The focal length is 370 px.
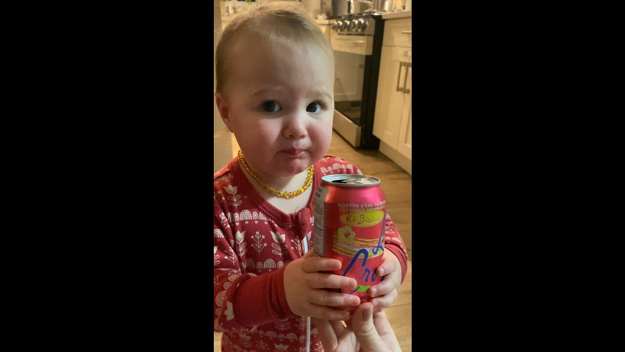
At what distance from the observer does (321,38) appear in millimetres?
556

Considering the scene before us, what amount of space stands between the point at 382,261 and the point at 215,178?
0.31 metres

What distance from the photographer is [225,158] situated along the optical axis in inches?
30.5

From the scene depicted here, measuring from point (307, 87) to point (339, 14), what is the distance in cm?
137

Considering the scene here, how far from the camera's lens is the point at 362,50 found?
6.34 ft

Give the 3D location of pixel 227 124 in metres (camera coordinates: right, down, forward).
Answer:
(-0.14, -0.08, 0.60)

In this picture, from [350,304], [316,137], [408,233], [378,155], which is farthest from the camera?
[378,155]

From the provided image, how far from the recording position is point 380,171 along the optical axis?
5.30 feet

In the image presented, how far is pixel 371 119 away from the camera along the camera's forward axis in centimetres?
210

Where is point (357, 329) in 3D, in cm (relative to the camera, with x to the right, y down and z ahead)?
(6, 20, 48)

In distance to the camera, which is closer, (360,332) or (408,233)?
(360,332)

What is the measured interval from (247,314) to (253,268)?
0.36 feet

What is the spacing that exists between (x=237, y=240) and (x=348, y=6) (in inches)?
70.5

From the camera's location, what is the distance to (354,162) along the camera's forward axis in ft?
5.13

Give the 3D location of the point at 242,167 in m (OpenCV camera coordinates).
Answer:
(-0.12, -0.01, 0.62)

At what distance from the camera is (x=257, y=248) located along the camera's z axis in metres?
0.60

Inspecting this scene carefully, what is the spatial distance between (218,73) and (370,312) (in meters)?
0.41

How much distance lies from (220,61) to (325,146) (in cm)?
21

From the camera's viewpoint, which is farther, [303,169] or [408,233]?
[408,233]

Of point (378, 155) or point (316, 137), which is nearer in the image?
point (316, 137)

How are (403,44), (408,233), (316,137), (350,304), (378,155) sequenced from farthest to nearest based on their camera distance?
1. (378,155)
2. (403,44)
3. (408,233)
4. (316,137)
5. (350,304)

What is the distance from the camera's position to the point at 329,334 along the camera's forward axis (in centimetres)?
52

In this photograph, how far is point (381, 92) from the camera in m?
2.07
